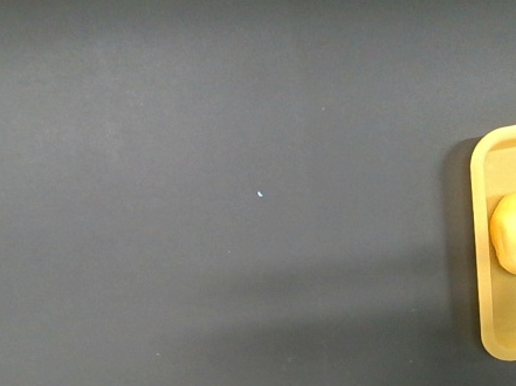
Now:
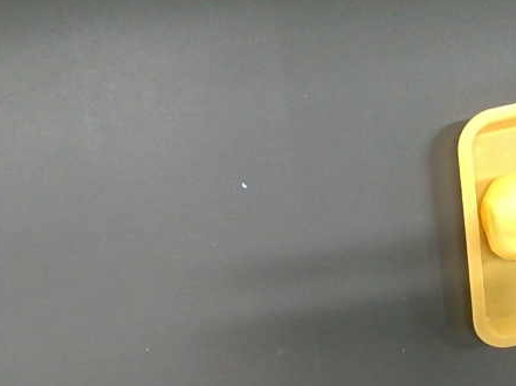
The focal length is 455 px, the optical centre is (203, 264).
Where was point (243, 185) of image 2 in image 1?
[259, 194]
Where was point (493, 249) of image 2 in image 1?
[502, 264]
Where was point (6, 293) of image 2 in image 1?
[19, 293]
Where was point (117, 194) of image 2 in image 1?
[134, 199]
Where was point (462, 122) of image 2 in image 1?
[475, 139]
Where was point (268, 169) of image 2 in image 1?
[284, 178]
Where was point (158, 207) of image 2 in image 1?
[174, 213]
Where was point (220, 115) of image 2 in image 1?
[239, 124]
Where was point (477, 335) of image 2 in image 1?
[485, 348]
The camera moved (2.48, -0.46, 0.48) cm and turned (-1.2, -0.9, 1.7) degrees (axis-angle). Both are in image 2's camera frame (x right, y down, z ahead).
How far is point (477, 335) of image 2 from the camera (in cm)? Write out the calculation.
Same point in image 1: (485, 348)
Lens distortion: small
With the camera's turn undone = (485, 348) rotated by (1.2, 0.9, -1.7) degrees = (496, 330)
Shift in x = 496 - 477 = 19 px
Pixels from centre = 496 - 203 = 293 px
Depth = (focal length × move right - pixels from centre × move ahead) / shift = (455 × 2.48 - 293 × 0.48) / 19 = (1128.4 - 140.64) / 19 = 987.76 / 19 = 52.0 cm
